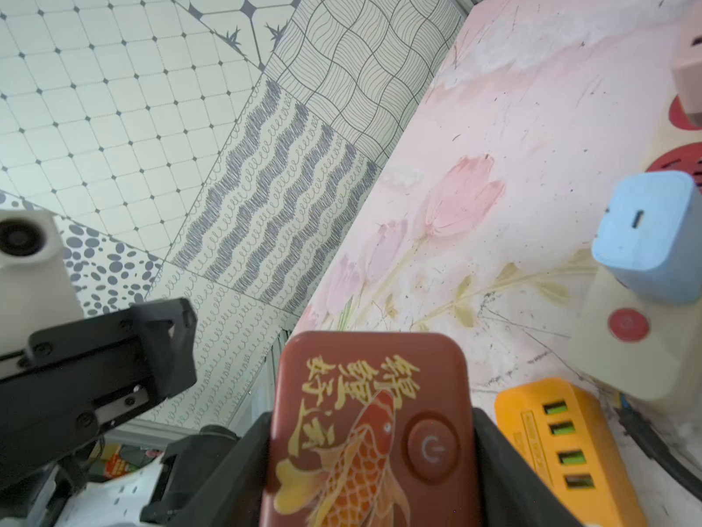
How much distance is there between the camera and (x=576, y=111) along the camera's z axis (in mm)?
254

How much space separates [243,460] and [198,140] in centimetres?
54.1

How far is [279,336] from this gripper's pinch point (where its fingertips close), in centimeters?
59.7

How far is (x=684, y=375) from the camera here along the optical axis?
124mm

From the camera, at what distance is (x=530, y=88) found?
315mm

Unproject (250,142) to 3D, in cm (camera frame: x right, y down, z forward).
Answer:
(-17.5, -19.9, 52.8)

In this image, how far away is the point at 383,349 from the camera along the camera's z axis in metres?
0.09

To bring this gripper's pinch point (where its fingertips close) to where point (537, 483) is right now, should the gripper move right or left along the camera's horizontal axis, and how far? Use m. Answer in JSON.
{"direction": "right", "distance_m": 0.034}

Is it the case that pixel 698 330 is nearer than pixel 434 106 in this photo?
Yes

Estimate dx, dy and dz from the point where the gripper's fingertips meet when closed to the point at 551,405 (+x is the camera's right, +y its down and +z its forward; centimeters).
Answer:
(10.7, 2.5, 6.5)

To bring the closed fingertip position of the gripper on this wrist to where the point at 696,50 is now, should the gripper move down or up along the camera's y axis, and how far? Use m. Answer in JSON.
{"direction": "up", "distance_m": 0.138}

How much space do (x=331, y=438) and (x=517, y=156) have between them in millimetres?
313

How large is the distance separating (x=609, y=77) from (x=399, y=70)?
40.2cm

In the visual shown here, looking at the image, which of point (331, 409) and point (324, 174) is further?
point (324, 174)

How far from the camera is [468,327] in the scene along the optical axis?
262mm

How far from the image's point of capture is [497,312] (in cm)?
24.3

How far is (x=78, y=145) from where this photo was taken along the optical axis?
0.46 metres

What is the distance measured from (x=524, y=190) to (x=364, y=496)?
0.28 m

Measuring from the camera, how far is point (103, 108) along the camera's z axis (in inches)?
17.95

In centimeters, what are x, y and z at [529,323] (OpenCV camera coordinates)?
(13.7, 4.2, 21.8)

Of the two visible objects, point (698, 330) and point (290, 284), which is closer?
point (698, 330)

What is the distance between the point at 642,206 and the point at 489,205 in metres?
0.18

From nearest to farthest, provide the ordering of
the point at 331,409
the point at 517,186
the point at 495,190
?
the point at 331,409 < the point at 517,186 < the point at 495,190

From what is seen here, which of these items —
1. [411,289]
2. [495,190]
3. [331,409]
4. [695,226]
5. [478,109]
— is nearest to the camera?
[331,409]

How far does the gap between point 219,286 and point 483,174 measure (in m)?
0.51

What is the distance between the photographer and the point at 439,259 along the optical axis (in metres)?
0.33

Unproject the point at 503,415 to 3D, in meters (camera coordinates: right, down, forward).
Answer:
(0.095, 0.088, 0.180)
